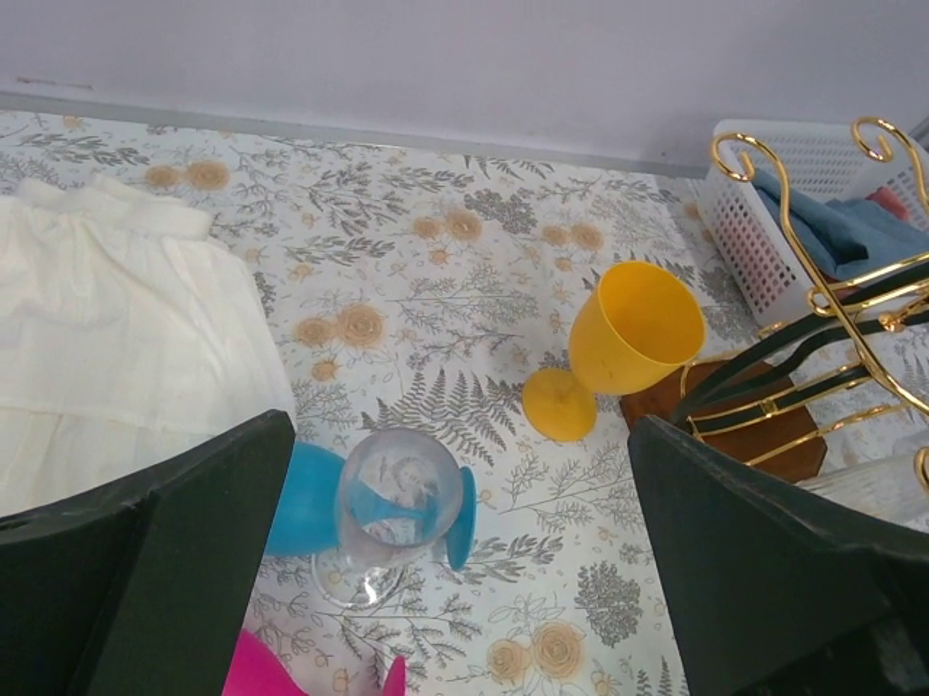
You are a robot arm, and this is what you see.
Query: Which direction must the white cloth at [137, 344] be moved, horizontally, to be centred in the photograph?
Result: Right
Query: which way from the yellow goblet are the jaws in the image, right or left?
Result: Left
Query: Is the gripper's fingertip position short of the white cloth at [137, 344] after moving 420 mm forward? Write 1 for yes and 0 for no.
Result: 0
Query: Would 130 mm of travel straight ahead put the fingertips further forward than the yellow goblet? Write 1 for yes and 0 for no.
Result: 0
